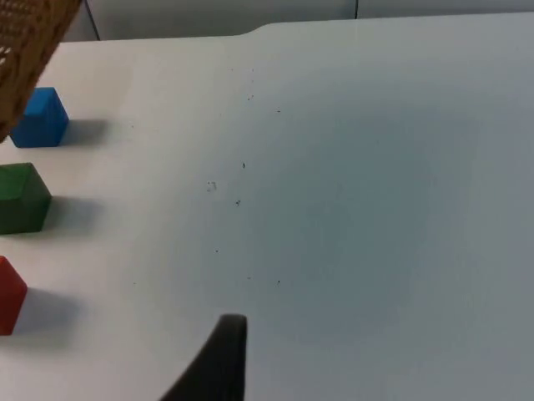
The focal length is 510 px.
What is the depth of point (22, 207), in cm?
48.9
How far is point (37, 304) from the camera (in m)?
0.461
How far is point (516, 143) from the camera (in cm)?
56.0
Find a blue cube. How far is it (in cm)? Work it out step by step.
Location: (38, 119)
Opposite edges: (30, 147), (58, 96)
Size in the image = √((58 − 30)² + (147 − 96)²) = 58 px
True size ≈ 6.8 cm
Distance = focal length × true size / size in the image = 510 × 6.8 / 58 = 59.8 cm
